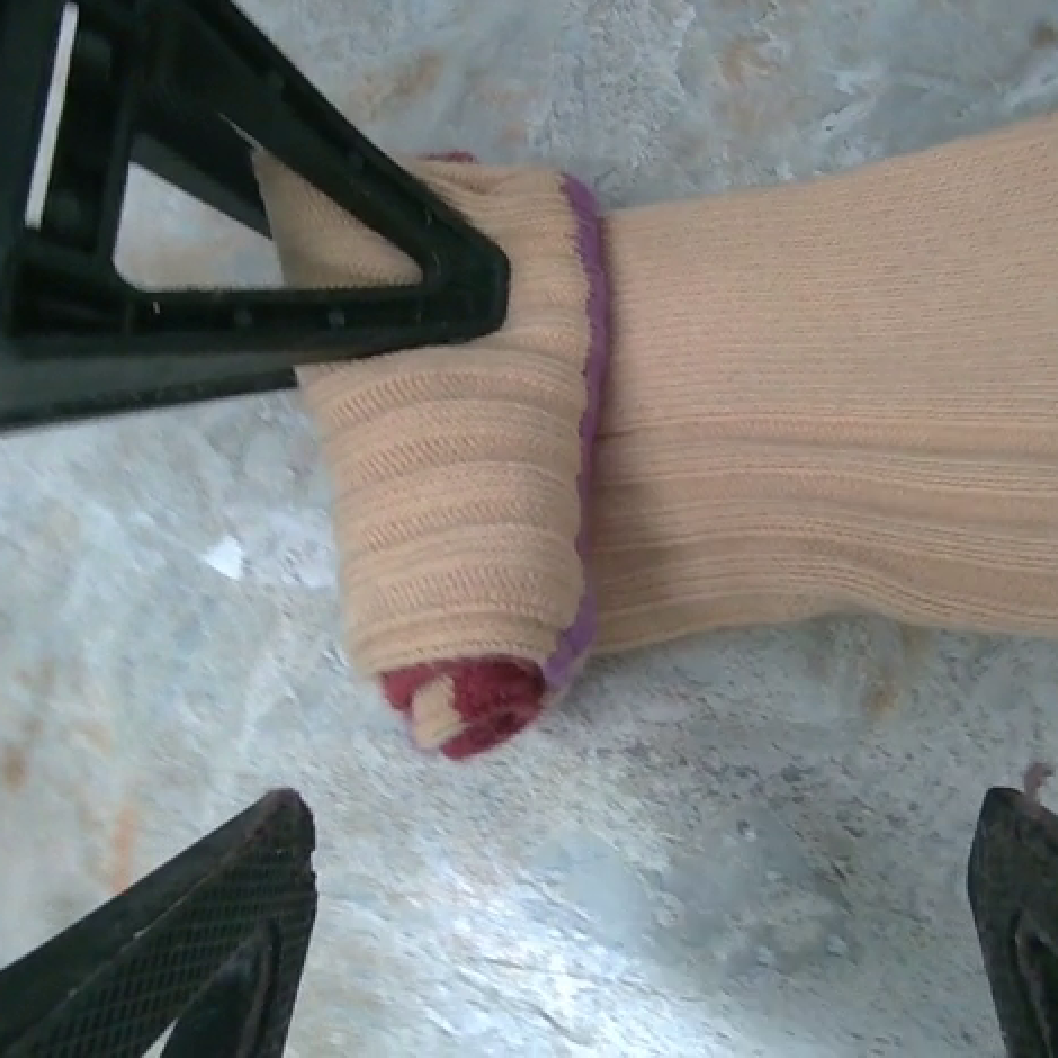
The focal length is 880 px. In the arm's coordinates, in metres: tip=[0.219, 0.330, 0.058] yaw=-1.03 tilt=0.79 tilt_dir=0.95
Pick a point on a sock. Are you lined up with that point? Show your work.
Sock: at (1002, 381)
Where the gripper would land, going straight down: (758, 812)
Error right in the image ≈ 0.042 m
Error up in the image ≈ 0.061 m
Image right, in the arm's axes = (cos(yaw), sin(yaw)) = (cos(-1.03), sin(-1.03)) = (0.515, -0.857)
Image up, in the arm's axes = (-sin(yaw), cos(yaw)) = (0.857, 0.515)
Move = error right × image right + error up × image up = 0.042 × (0.515, -0.857) + 0.061 × (0.857, 0.515) = (0.074, -0.005) m
New position = tip + move = (0.219, 0.330) + (0.074, -0.005) = (0.293, 0.325) m
Distance to move = √(0.074² + (-0.005)²) = 0.074 m
Lined up (within 0.02 m)? 0.074 ≥ 0.02, so no
